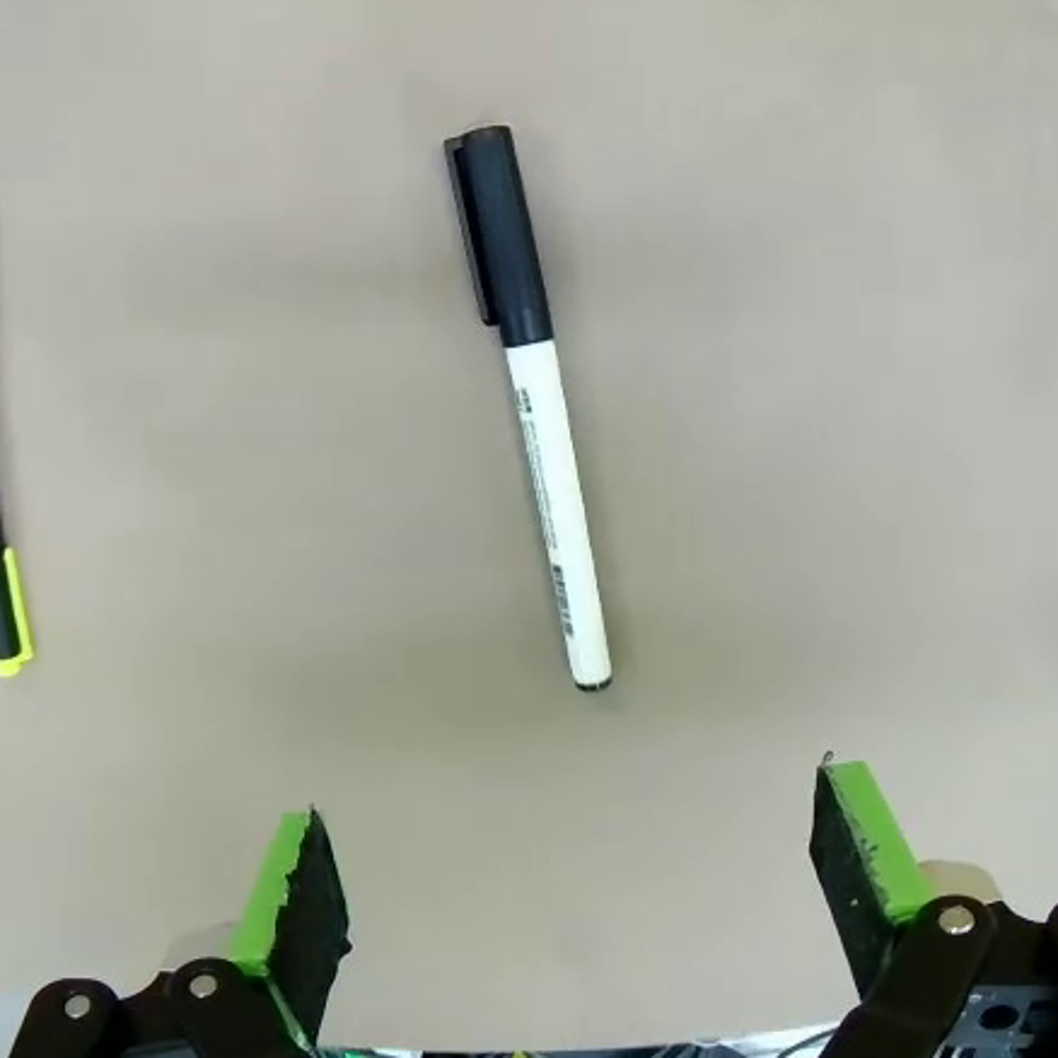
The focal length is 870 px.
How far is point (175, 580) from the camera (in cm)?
22.3
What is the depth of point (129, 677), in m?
0.231
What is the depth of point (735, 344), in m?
0.202
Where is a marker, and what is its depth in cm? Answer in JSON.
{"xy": [481, 160], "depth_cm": 18.4}
